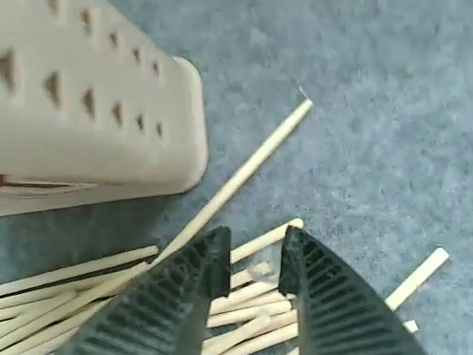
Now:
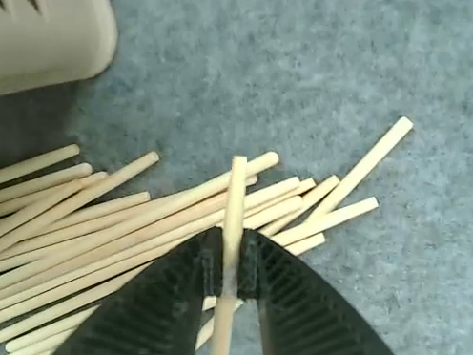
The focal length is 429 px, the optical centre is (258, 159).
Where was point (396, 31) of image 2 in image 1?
[431, 176]
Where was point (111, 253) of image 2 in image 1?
hidden
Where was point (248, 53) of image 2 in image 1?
[307, 184]
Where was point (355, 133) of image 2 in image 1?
[397, 259]
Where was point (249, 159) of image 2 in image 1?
hidden
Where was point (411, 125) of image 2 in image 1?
[447, 256]
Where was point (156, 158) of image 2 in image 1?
hidden
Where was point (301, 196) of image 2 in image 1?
hidden
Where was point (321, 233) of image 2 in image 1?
hidden
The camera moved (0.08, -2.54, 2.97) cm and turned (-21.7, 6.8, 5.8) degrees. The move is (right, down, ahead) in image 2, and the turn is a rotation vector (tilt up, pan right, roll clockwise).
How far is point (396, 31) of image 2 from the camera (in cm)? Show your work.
Same point in image 1: (431, 176)
Lens distortion: small
With the camera's turn undone = (431, 176) rotated by (21.7, -6.8, -5.8) degrees = (375, -6)
Parallax in y = -6 - 31 = -37 px
Pixels from centre = -6 - 159 = -165 px
Depth = (focal length · move down - pixels from centre · move ahead) / parallax = (429 · (-2.54) - (-165) · 2.97) / (-37) = (-1089.66 - (-490.05)) / (-37) = -599.61 / (-37) = 16.2 cm
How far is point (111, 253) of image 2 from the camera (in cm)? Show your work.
Same point in image 1: hidden, so can't triangulate
Depth by eye ≈ 18.9 cm
